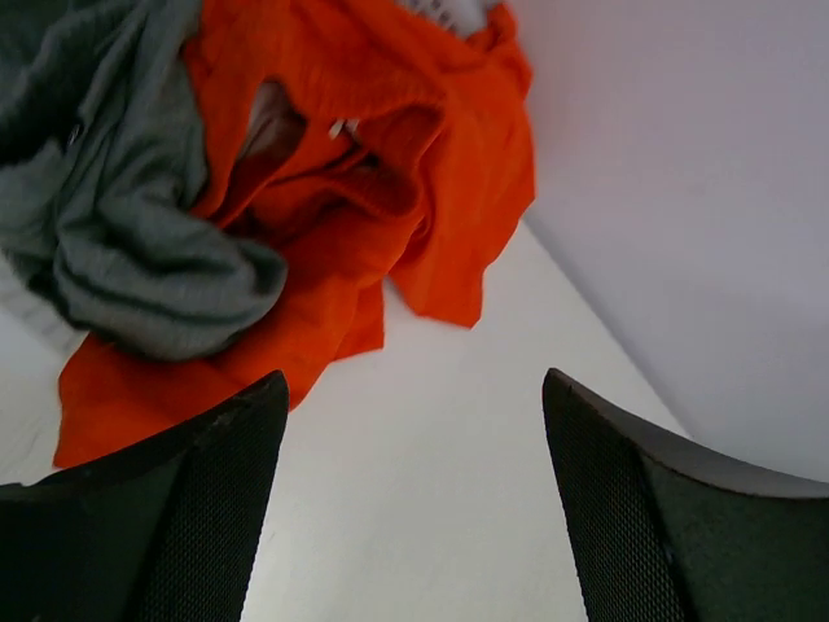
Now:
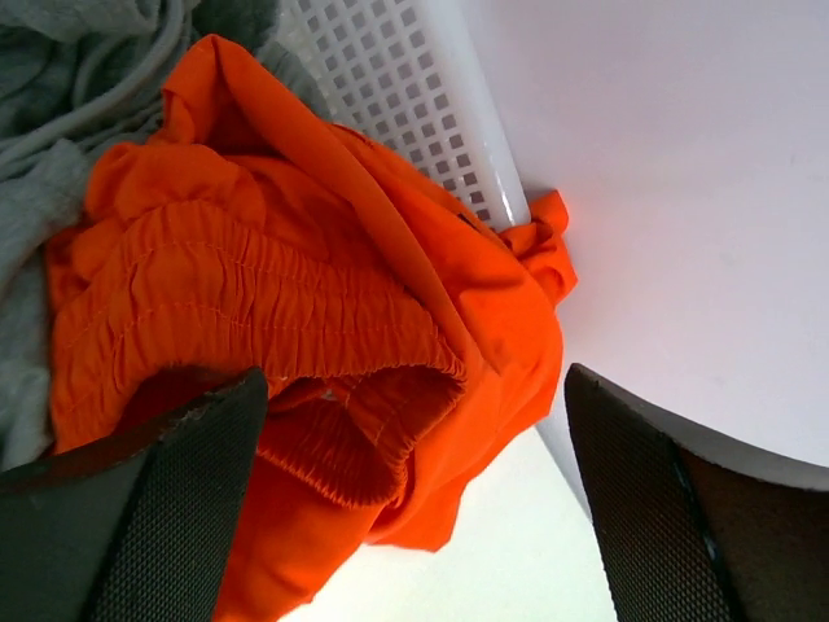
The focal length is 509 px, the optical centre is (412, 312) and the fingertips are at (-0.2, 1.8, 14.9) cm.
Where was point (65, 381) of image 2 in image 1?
[214, 122]
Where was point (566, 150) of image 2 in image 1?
out of view
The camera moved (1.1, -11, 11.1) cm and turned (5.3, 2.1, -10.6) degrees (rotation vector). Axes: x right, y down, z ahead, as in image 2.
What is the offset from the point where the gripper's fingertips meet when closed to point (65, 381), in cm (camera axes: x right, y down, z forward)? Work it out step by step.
Match in image 1: (214, 122)
Lens distortion: small
With the camera's turn undone = (214, 122) rotated by (-5.3, -2.1, 10.6) degrees = (233, 138)
Parallax in y = 138 - 381 = -243 px
Pixels from centre = 138 - 312 = -174 px
Depth = (focal length * move down - pixels from centre * move ahead) / parallax = (509 * (-11) - (-174) * 11.1) / (-243) = (-5599 - (-1931.4)) / (-243) = -3667.6 / (-243) = 15.1 cm
Right of the camera = (x - centre x) * depth / focal length = (65 - 412) * 15.1 / 509 = -10.3 cm
Down from the camera = (y - centre y) * depth / focal length = (381 - 312) * 15.1 / 509 = 2.0 cm
Offset = (right, down, depth) - fingertips = (-10.3, 2.0, 15.1) - (-0.2, 1.8, 14.9) = (-10.1, 0.2, 0.2) cm
Between the fingers? no
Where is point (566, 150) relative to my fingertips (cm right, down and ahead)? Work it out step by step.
Match in image 1: out of view, so can't triangulate
Estimated depth ≈ 25.1 cm
Right of the camera = (x - centre x) * depth / focal length = (566 - 412) * 25.1 / 509 = 7.6 cm
Down from the camera = (y - centre y) * depth / focal length = (150 - 312) * 25.1 / 509 = -8.0 cm
Offset = (right, down, depth) - fingertips = (7.6, -8.0, 25.1) - (-0.2, 1.8, 14.9) = (7.8, -9.8, 10.2) cm
Between the fingers? no
